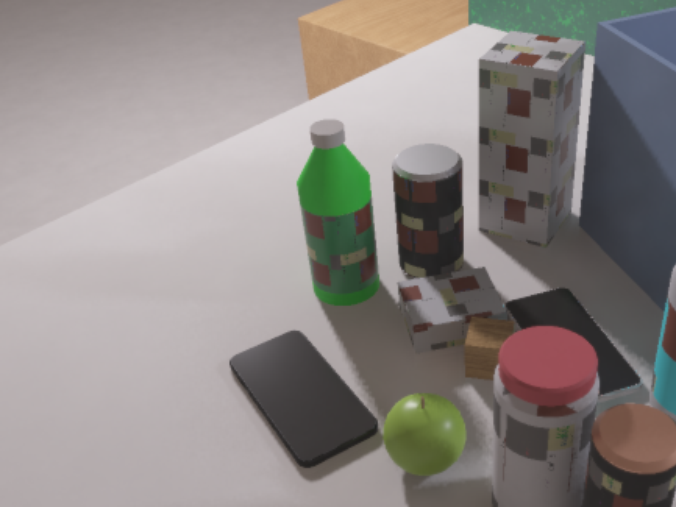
how far between the jar near <542, 431> and the can near <428, 209>
(Unit: m) No need to be exact. Answer: 0.31 m.
how far between the phone near <303, 398> and point <347, 297>
(Unit: m) No need to be exact. Answer: 0.13 m.
how far between the box near <447, 306> and point <617, 219>
(Unit: m) No need to be exact. Answer: 0.20 m.
how far between point <469, 155> and point <654, 276>
(Unit: m) No need to be exact. Answer: 0.33 m.
how far between point <575, 308> and point <422, 28>
(Unit: m) No need to be exact. Answer: 1.65 m.
